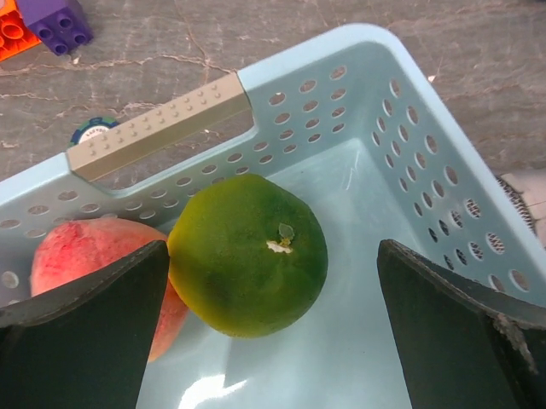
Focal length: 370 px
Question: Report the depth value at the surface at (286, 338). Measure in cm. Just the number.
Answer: 20

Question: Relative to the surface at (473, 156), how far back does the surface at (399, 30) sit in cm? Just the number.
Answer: 12

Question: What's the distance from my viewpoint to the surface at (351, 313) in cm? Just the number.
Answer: 20

